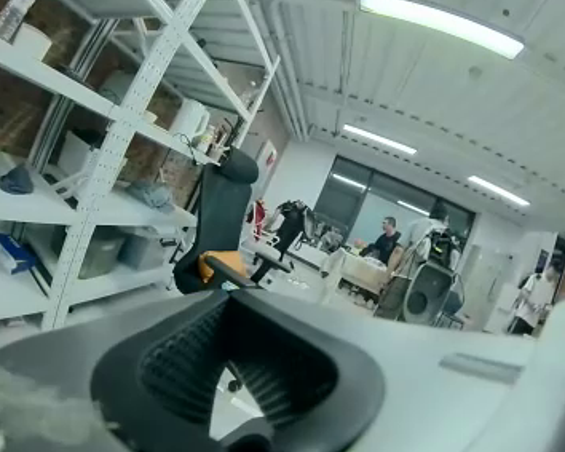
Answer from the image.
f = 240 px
How far does the spot at column 24, row 278 lie from the point of view of this shot in m?
0.66 metres.
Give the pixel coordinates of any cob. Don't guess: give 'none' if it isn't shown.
none
Report the depth value at the office chair at pixel column 224, row 208. Measure in m. Don't guess: give 'none' if it isn't shown.
1.26 metres.
